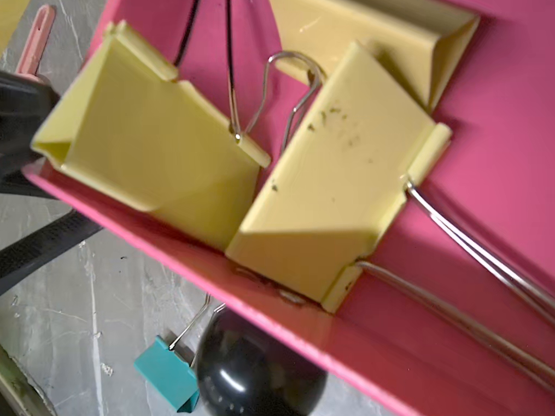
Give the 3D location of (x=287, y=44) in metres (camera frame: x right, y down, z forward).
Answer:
(0.003, -0.042, 0.108)

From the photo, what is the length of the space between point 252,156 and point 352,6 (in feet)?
0.15

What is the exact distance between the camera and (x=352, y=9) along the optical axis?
3.45 inches

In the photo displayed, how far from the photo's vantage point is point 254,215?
0.10 metres

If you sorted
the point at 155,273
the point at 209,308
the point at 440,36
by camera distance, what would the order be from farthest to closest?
1. the point at 155,273
2. the point at 209,308
3. the point at 440,36

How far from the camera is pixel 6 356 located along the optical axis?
347 mm

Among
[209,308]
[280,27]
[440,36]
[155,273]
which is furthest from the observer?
[155,273]

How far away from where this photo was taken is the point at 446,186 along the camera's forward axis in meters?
0.09

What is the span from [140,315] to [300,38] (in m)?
0.25

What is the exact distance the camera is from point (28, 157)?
9.4 cm

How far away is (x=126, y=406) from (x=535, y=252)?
288mm

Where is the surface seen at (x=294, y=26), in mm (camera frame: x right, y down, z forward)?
(5, -44, 103)

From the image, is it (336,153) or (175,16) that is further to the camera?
(175,16)

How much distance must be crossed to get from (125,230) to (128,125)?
2.5 centimetres

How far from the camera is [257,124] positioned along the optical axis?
4.67 inches

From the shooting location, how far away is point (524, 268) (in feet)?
0.26

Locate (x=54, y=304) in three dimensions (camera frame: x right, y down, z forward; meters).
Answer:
(-0.198, 0.082, 0.330)

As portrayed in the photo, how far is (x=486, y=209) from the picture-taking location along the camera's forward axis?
0.282 feet

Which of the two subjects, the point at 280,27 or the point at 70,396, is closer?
the point at 280,27

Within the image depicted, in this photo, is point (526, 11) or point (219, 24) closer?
point (526, 11)

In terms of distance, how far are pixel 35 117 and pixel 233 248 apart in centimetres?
5.6

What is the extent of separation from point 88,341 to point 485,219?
1.034ft

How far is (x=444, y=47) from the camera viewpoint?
79 mm
